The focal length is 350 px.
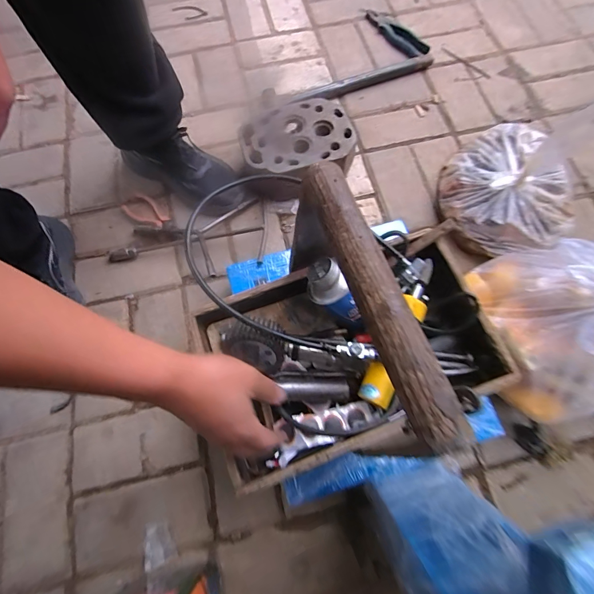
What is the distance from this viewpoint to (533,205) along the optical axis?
2.002 feet

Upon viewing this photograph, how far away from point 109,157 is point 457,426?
79.3cm

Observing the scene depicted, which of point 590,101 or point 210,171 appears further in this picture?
point 590,101

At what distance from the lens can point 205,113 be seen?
767mm

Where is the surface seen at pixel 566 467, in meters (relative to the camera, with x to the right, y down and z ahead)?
(0.397, 0.251, 0.521)

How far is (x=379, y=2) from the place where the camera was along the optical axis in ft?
2.862

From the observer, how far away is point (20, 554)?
490 millimetres

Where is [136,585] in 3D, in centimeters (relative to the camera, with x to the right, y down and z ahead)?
(-21.4, 38.4, 47.3)

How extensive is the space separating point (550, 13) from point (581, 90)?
0.281 metres

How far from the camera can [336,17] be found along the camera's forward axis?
2.869 feet

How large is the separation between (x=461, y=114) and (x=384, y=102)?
0.569 ft

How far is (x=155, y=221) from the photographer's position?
2.173ft

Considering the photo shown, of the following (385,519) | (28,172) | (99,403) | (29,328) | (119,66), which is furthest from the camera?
(28,172)

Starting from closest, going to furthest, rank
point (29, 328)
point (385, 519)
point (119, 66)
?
point (29, 328)
point (385, 519)
point (119, 66)

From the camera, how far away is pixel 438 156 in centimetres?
72.5

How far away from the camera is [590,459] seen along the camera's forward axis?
0.527 meters

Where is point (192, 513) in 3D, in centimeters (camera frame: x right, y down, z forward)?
(-15.0, 31.0, 50.8)

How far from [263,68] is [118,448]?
818mm

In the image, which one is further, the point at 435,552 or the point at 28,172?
the point at 28,172

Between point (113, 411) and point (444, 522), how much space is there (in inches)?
19.00

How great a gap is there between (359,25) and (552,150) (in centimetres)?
54.0

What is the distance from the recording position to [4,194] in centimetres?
51.5

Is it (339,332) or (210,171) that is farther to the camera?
(210,171)
